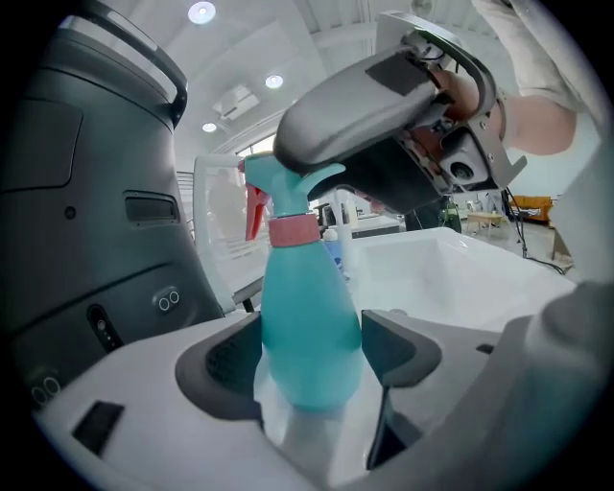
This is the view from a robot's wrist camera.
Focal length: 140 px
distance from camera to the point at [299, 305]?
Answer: 2.7 inches
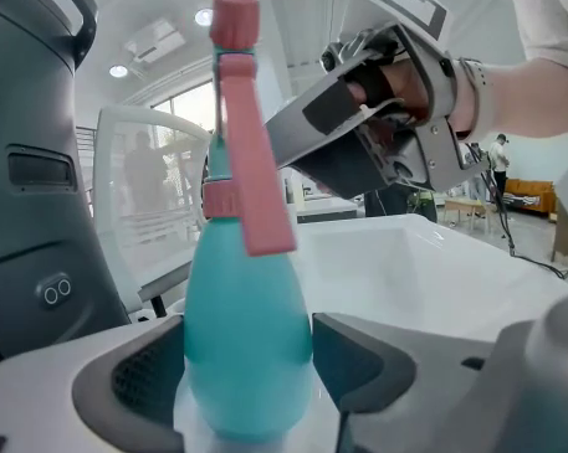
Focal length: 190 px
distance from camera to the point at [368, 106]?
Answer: 3.8 inches
